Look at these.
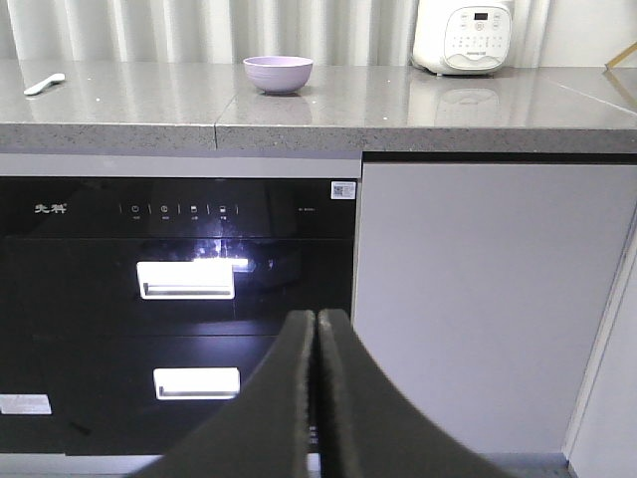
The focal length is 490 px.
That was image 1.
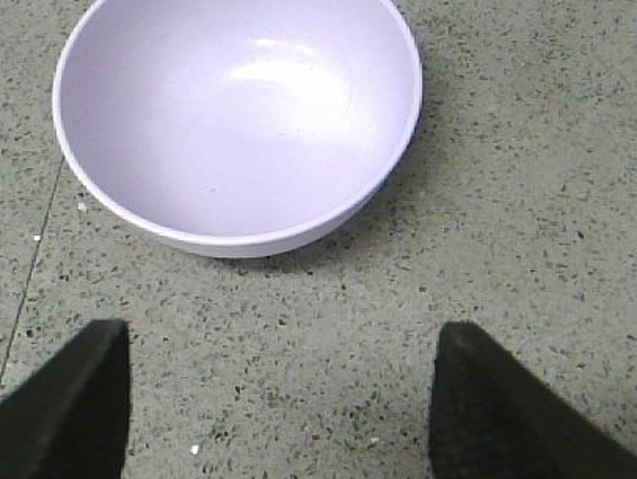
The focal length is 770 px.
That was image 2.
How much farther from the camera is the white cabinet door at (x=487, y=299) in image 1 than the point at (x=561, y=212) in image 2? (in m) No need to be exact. 0.57 m
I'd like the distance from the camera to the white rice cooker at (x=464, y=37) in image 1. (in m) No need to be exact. about 1.10 m
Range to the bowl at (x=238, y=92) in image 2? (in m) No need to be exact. about 0.33 m
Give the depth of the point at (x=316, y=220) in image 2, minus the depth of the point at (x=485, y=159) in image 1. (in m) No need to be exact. -0.54 m
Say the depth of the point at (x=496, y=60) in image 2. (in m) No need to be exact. about 0.36 m
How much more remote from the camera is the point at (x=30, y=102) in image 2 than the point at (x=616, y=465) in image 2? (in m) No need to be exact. about 0.26 m
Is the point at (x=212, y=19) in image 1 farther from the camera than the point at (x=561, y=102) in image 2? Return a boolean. true
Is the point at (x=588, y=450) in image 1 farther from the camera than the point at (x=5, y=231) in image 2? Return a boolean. true
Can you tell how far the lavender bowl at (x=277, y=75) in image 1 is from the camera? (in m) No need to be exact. about 0.90 m
